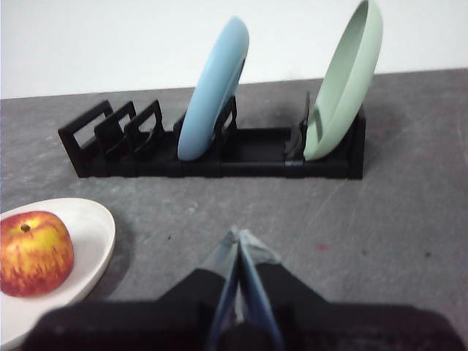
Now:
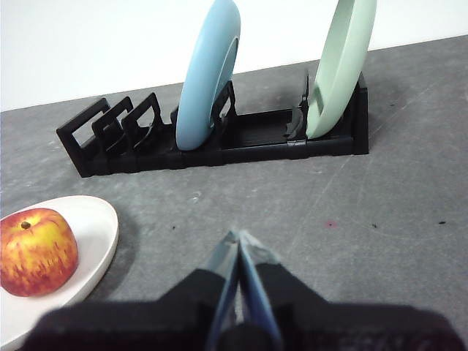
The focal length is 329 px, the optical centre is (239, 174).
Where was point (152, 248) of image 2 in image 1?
[147, 257]
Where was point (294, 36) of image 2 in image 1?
[297, 53]
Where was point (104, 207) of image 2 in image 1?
[101, 212]
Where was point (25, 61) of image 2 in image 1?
[27, 53]
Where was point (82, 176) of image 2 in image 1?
[79, 176]
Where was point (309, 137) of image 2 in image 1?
[307, 159]
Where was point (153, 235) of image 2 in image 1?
[149, 243]
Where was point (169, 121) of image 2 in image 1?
[170, 128]
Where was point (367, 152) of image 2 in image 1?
[361, 178]
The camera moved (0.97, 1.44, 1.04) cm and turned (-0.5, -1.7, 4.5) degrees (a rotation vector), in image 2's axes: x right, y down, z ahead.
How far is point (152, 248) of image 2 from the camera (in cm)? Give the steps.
In image 1: (147, 257)
Lens distortion: small
Corrected for the turn = (147, 257) rotated by (0.5, 1.7, -4.5) degrees = (164, 260)
Parallax in x = 164 − 152 = 12 px
Pixels from centre = 164 − 239 = -75 px
Depth = (focal length × move right − pixels from centre × move ahead) / parallax = (329 × 0.97 − (-75) × 1.04) / 12 = (319.13 − (-78)) / 12 = 397.13 / 12 = 33.1 cm
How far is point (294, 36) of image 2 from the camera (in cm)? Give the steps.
In image 1: (297, 53)
Lens distortion: small
Corrected for the turn = (297, 53) rotated by (0.5, 1.7, -4.5) degrees = (297, 44)
Parallax in y = 44 − 36 = 8 px, too small to triangulate
Estimated depth ≈ 68.8 cm
